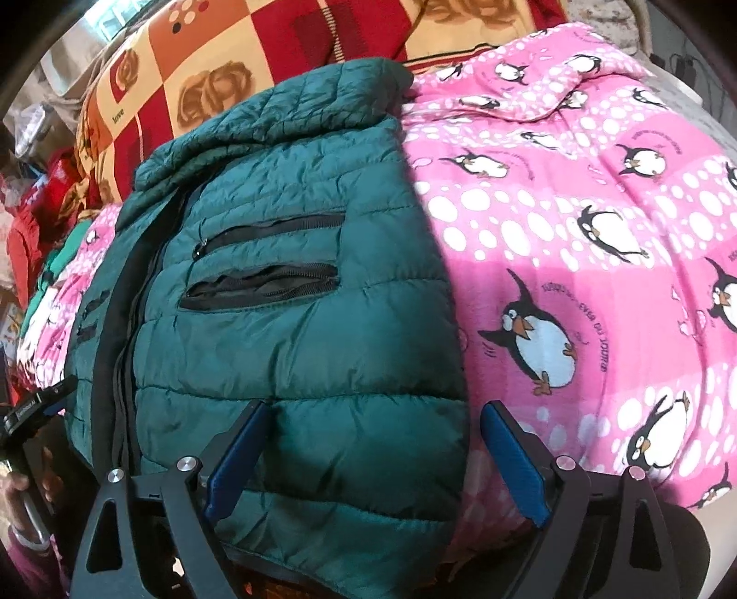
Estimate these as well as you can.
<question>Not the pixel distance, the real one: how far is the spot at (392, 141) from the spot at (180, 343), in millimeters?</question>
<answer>Approximately 202 mm.</answer>
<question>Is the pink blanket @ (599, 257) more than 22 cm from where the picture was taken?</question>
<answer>No.</answer>
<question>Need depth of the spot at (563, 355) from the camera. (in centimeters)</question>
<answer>Approximately 11.4 cm.</answer>
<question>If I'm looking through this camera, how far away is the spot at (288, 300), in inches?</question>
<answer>Approximately 4.9 in.</answer>
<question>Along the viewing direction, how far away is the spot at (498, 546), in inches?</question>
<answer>Approximately 3.6 in.</answer>
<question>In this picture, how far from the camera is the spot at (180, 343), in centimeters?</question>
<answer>Approximately 13.5 cm.</answer>
